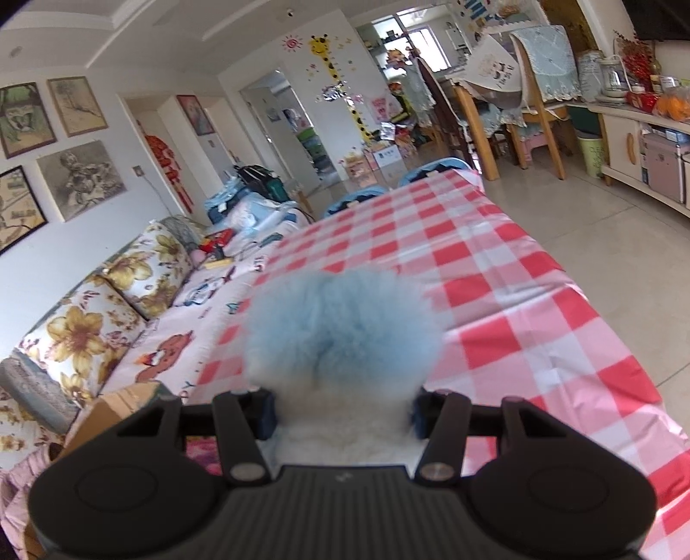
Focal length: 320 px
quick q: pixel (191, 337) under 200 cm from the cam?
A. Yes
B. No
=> A. Yes
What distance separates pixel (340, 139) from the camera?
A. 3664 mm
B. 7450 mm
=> A. 3664 mm
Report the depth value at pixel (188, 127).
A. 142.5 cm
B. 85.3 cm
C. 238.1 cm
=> C. 238.1 cm
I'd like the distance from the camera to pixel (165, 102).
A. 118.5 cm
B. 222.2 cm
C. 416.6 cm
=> B. 222.2 cm
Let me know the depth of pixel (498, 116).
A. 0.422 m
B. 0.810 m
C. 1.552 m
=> C. 1.552 m
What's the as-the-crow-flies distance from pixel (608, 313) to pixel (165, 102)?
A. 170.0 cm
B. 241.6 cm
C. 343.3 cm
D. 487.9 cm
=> C. 343.3 cm
